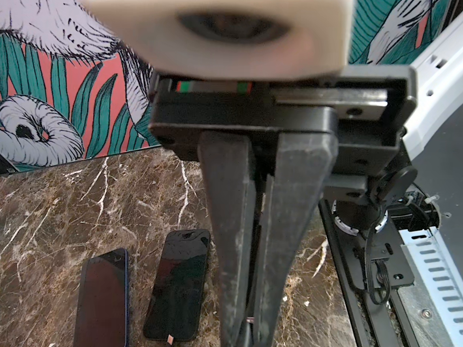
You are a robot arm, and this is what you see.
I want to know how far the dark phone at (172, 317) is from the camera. 0.337 m
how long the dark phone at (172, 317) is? 0.139 m
